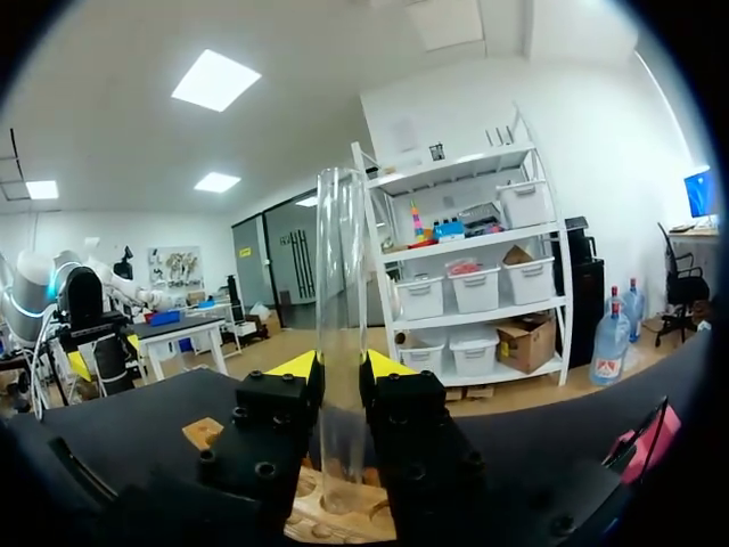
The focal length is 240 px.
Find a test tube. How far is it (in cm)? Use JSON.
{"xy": [340, 213], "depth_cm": 10.1}
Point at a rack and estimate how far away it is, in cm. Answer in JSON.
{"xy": [517, 162], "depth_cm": 124.1}
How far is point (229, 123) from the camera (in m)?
2.085
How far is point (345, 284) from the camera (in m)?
0.096
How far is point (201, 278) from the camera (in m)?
4.071
